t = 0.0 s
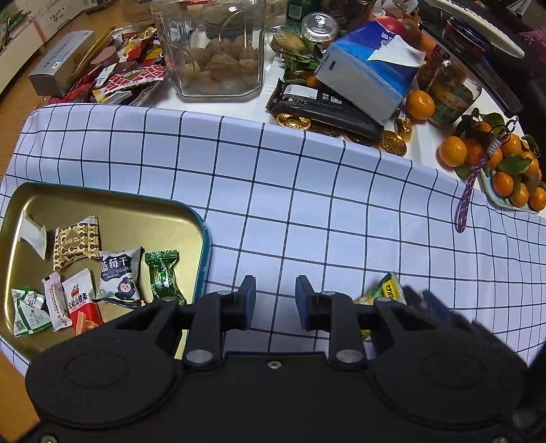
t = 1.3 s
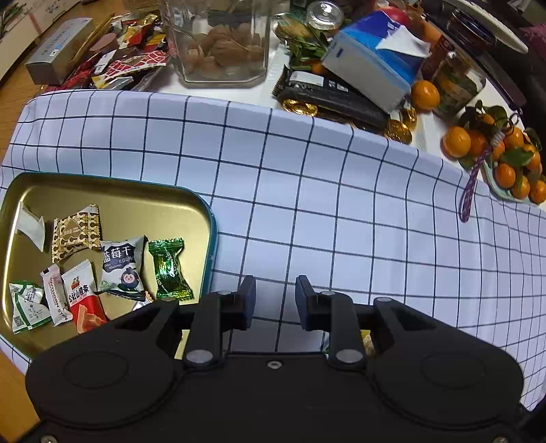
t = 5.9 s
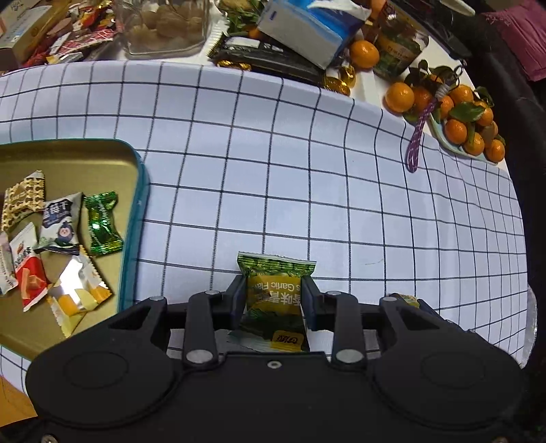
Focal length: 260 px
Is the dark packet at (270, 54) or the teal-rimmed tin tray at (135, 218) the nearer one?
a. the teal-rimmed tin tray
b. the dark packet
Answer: a.
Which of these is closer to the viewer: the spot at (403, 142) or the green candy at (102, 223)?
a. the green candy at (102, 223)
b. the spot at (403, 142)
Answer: a.
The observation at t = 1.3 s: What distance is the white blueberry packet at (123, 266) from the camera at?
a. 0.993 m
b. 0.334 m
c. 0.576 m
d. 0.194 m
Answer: d.
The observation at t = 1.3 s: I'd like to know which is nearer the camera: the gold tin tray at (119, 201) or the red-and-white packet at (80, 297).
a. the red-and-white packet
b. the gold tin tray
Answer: a.
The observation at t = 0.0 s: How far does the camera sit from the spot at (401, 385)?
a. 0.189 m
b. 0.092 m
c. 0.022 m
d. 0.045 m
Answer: d.
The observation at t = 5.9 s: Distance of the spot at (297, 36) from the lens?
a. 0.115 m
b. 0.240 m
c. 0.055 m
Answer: b.
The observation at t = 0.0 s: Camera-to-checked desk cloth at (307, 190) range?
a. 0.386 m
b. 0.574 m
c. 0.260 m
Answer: c.
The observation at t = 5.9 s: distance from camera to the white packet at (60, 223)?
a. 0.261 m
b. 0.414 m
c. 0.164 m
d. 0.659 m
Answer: c.
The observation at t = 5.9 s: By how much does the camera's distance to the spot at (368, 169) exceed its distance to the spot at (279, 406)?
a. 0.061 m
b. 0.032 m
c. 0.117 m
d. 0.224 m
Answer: d.
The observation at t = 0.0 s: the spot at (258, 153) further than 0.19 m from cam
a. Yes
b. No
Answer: a.
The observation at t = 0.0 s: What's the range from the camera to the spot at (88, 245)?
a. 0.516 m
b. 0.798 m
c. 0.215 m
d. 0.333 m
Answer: c.
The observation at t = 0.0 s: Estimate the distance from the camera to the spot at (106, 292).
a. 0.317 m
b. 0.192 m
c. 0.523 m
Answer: b.
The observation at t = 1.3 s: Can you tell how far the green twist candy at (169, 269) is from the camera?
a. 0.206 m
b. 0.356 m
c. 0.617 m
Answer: a.
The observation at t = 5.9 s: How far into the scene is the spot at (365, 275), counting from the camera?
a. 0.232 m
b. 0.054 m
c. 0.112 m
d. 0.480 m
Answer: a.
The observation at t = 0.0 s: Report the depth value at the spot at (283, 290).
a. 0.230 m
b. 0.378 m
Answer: a.
